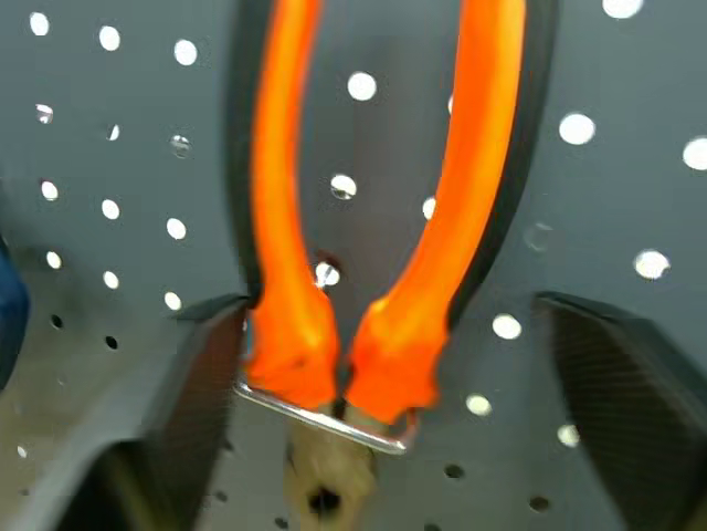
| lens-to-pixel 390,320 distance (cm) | 8.1 |
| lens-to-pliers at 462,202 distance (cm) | 7.3 |
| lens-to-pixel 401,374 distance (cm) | 8.4 |
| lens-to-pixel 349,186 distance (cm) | 10.9 |
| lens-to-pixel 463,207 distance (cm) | 7.4 |
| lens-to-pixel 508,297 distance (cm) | 10.5 |
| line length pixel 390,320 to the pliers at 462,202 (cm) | 2.5 |
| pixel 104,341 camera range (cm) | 14.6 |
